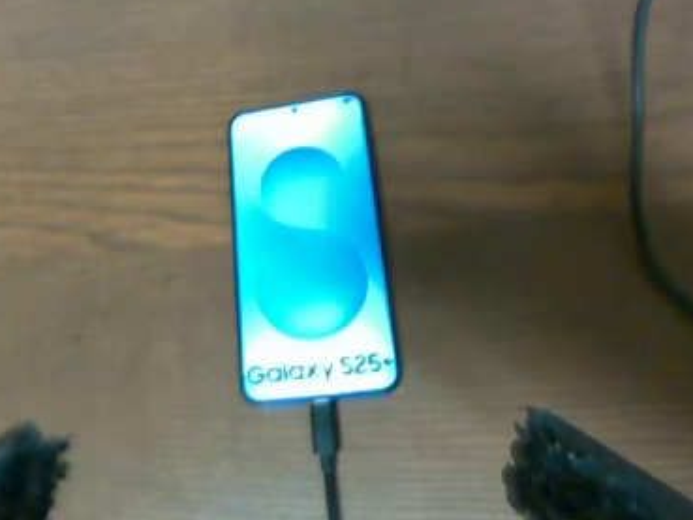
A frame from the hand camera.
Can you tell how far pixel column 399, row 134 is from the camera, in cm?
32.8
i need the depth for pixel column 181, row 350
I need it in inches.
11.8
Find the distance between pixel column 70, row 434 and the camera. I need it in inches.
11.4
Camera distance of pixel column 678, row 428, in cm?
27.4
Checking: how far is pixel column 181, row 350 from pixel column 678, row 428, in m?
0.225
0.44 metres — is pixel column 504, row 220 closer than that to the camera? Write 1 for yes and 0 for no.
1
